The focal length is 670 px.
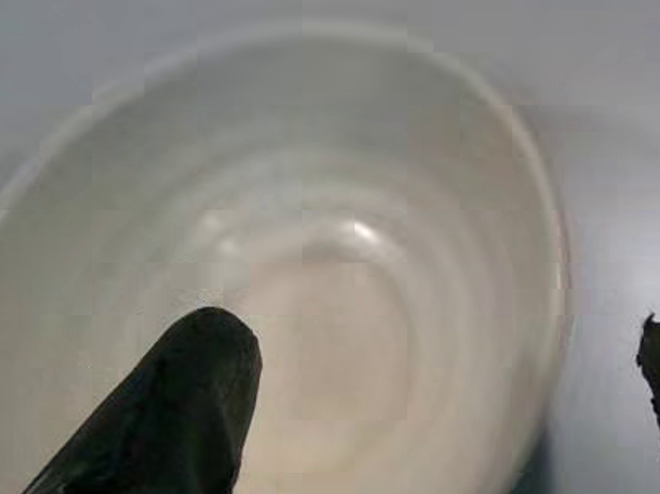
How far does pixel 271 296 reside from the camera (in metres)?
0.200

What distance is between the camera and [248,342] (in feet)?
0.319

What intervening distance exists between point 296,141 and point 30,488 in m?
0.146

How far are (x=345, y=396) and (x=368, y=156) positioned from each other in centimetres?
6.8

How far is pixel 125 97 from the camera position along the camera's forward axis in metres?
0.193

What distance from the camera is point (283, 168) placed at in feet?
0.664

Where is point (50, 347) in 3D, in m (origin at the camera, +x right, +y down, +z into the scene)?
(-0.076, 0.028, 0.191)

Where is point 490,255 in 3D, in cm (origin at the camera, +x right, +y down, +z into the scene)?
(4.2, 0.2, 17.2)

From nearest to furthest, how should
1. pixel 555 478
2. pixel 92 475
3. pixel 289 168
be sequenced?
pixel 92 475 < pixel 555 478 < pixel 289 168

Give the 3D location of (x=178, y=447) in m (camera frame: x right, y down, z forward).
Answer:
(-0.016, 0.021, 0.072)

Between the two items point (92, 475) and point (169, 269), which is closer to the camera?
point (92, 475)

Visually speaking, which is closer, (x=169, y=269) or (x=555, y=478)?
(x=555, y=478)

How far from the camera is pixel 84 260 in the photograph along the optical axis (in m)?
0.197

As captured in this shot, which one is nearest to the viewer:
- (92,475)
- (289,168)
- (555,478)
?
(92,475)

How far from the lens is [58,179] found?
0.629ft

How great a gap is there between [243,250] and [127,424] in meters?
0.137

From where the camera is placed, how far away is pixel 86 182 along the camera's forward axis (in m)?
0.195

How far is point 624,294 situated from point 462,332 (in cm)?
4.3

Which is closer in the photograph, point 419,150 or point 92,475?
point 92,475

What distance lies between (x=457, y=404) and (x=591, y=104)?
0.334 feet

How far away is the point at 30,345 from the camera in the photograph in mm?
189

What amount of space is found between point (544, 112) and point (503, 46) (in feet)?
0.113

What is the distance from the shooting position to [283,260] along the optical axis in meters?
0.203
